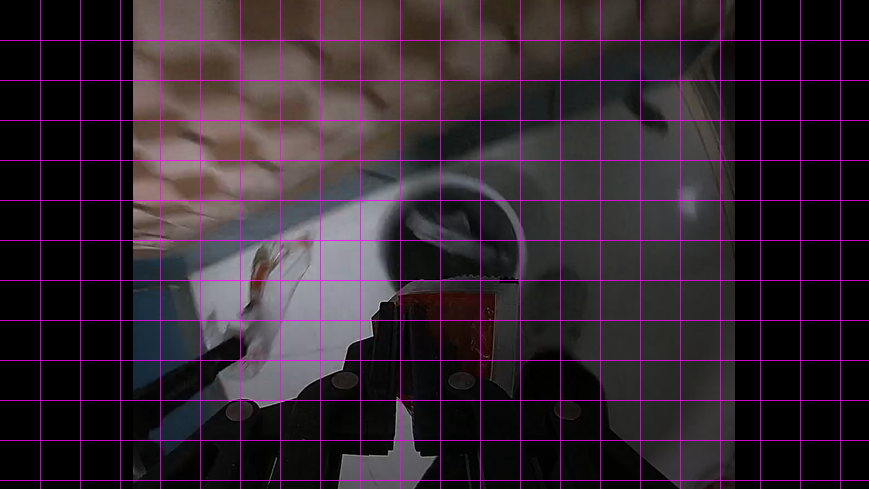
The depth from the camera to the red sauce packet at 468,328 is 0.126 m.
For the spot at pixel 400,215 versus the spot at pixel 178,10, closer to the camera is the spot at pixel 178,10.
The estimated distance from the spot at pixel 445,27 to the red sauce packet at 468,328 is 0.161 m.
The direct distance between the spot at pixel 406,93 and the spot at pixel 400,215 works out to 0.329 m.
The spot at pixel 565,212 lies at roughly 0.679 m from the camera.
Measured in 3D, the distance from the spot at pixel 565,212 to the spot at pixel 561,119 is 0.192 m.
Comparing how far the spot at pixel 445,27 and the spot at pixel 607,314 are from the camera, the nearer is the spot at pixel 445,27.
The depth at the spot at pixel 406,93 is 0.228 m.
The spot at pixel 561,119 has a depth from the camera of 0.607 m.
